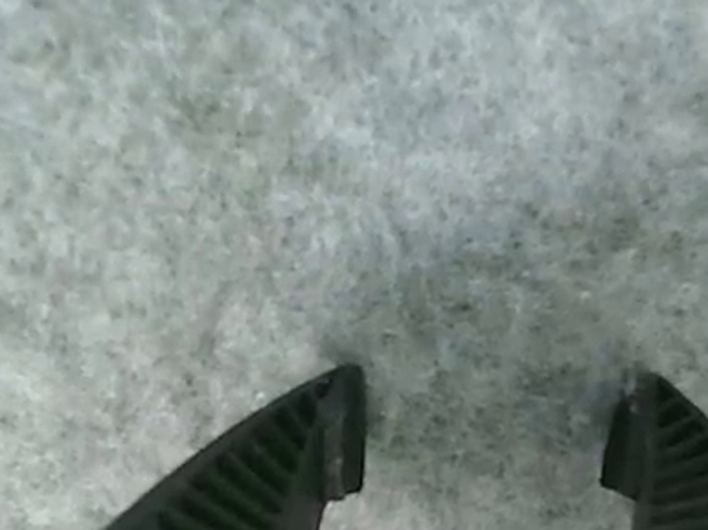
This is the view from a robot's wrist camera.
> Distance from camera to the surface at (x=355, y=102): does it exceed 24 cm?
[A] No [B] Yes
A
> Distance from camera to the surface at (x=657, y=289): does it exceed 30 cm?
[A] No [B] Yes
A
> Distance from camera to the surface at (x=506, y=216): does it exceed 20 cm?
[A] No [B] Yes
A
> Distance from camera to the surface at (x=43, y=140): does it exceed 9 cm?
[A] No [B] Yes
B
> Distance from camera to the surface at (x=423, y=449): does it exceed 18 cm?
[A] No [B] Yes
A
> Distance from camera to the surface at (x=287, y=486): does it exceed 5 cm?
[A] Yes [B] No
A
